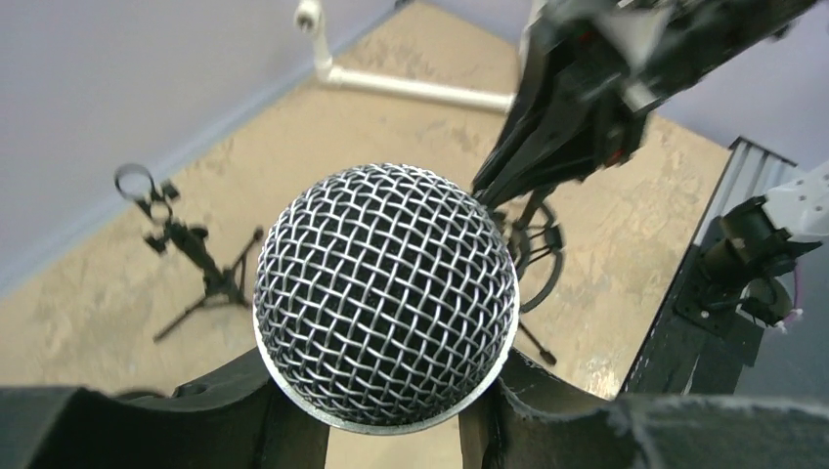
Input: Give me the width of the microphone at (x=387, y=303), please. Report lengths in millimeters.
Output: Approximately 51mm.
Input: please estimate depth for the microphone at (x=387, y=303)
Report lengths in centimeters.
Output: Estimated at 7.0cm.
